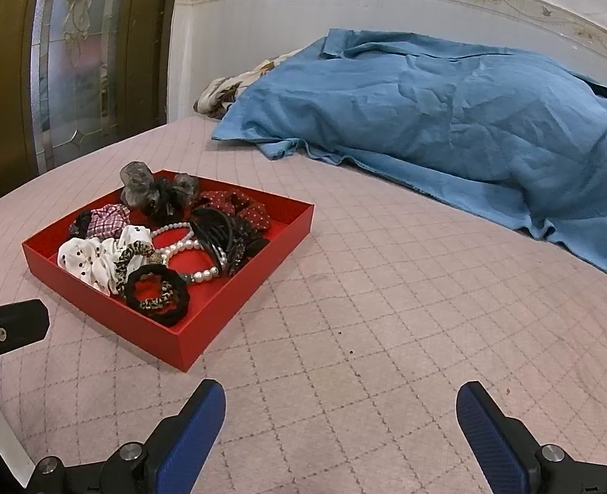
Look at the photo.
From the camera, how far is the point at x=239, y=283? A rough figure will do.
About 24cm from the camera.
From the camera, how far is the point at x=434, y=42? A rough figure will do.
About 74cm from the camera.
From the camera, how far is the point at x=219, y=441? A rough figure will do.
About 16cm from the camera.
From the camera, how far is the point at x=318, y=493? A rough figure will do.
About 13cm from the camera.
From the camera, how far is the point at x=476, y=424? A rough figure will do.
About 8cm from the camera.
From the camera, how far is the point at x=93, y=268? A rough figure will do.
About 24cm from the camera.
